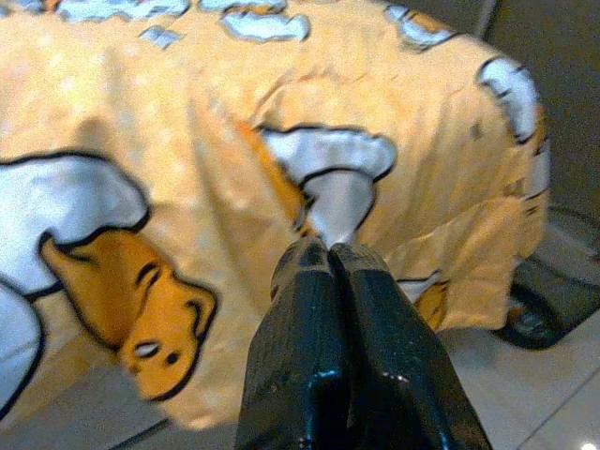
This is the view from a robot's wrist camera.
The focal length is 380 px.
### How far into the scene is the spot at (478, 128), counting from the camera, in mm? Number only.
488

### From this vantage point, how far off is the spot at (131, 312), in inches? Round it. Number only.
11

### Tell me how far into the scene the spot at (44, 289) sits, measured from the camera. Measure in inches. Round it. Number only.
10

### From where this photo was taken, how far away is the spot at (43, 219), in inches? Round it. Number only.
10

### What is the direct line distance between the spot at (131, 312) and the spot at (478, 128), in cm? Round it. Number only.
45

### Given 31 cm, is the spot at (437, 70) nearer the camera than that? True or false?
false

